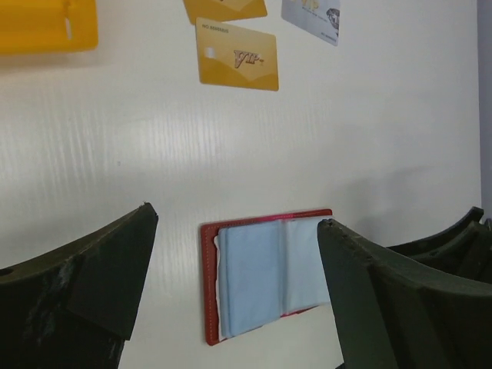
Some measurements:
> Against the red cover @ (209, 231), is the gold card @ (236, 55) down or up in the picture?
up
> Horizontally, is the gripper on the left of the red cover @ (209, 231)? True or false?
false
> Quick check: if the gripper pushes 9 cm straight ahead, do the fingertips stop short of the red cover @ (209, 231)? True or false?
false
